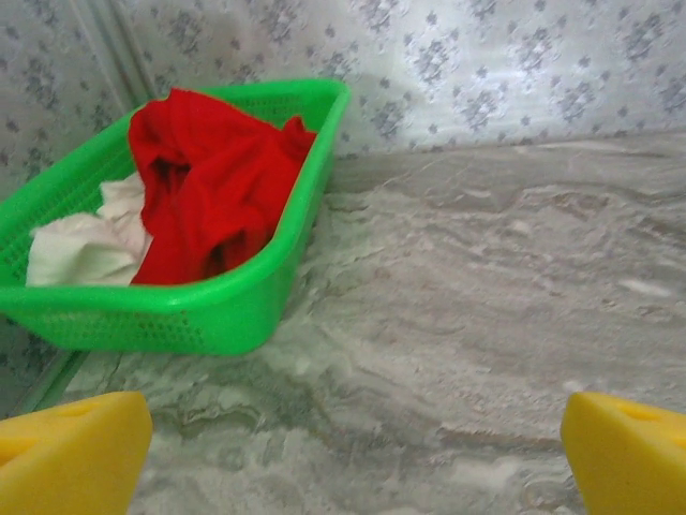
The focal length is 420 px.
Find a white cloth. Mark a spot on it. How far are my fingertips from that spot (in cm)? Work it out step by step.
Where the fingertips would meet: at (354, 416), depth ≈ 9.3 cm
White cloth: at (84, 247), depth ≈ 31.8 cm
Forward = object depth − fingertip depth = 31.8 − 9.3 = 22.5 cm
Right of the fingertips ≈ -20.3 cm
Down from the fingertips ≈ -4.3 cm
Distance = √(forward² + right² + down²) = √(22.5² + (-20.3)² + (-4.3)²) = 30.6 cm
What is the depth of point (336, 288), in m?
0.36
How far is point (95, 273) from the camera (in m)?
0.33
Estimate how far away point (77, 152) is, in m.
0.41
